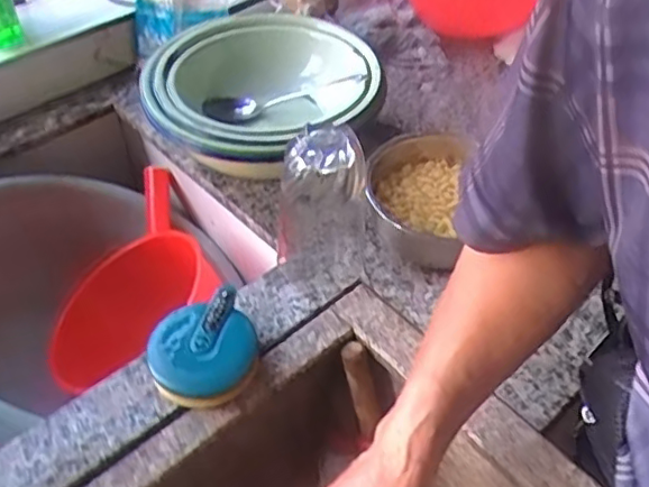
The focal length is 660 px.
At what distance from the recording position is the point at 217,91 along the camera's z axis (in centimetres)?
72.3

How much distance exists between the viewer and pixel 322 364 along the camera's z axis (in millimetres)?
568

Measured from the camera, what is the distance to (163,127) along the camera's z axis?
652 mm

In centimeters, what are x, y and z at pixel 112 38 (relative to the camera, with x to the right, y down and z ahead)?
(-26.5, -25.6, 82.4)

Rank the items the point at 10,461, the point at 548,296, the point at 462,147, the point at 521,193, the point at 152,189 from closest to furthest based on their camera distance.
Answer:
the point at 521,193, the point at 548,296, the point at 10,461, the point at 462,147, the point at 152,189

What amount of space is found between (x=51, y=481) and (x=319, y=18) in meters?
0.58

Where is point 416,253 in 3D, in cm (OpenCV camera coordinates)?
(8.8, 0.9, 63.0)

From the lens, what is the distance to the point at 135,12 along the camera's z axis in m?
0.83

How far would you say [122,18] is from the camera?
33.09 inches

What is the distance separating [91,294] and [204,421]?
308mm

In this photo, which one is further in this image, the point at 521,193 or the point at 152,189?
the point at 152,189

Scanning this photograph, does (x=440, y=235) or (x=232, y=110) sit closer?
(x=440, y=235)

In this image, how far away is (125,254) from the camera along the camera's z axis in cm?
76.2

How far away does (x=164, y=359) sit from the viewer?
1.752 ft

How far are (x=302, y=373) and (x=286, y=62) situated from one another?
1.204 ft

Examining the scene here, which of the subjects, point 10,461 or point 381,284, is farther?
point 381,284

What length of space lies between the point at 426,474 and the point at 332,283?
241 millimetres

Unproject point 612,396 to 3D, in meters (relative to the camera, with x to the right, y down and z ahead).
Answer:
(0.201, 0.107, 0.458)

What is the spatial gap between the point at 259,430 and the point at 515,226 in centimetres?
30.2

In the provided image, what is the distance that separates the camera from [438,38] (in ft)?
2.93

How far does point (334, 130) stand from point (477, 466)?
305 mm

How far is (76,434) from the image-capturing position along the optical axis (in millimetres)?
504

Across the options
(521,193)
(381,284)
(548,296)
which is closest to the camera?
(521,193)
